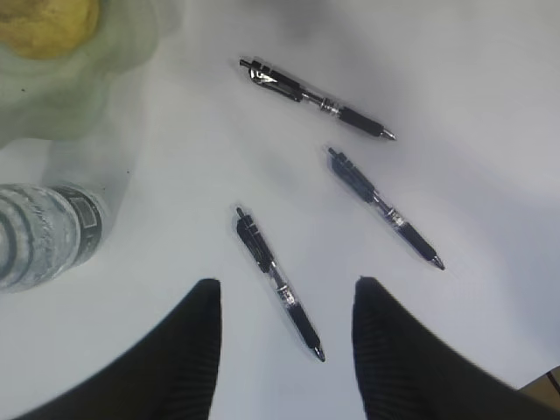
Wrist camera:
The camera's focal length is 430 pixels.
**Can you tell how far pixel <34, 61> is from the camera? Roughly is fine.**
I'd say 13 in.

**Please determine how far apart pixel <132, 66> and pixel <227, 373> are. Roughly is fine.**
I'd say 10 in.

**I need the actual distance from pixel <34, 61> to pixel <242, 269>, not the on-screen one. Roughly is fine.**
I'd say 9 in.

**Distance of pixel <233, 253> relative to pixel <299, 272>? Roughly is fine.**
Roughly 2 in.

